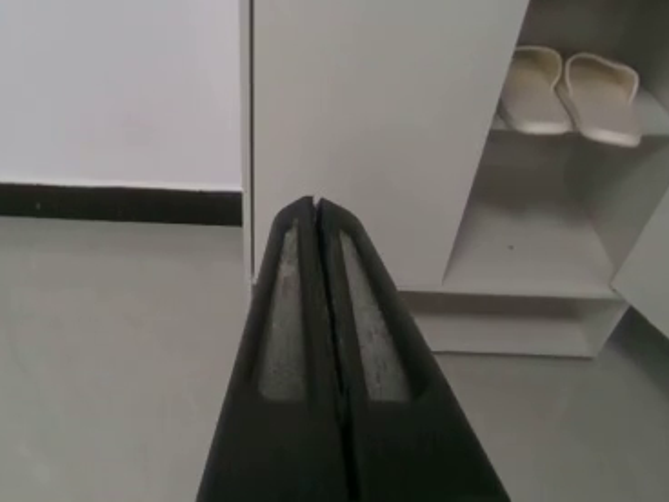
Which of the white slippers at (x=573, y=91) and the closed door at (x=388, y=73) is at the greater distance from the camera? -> The white slippers
